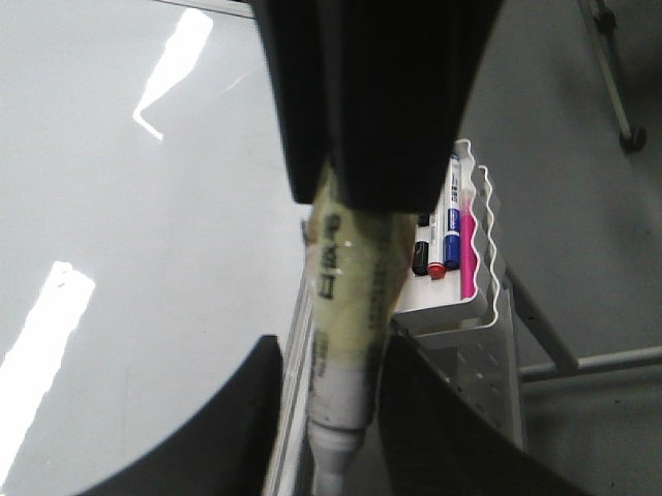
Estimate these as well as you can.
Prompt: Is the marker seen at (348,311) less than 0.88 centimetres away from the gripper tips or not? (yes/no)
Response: no

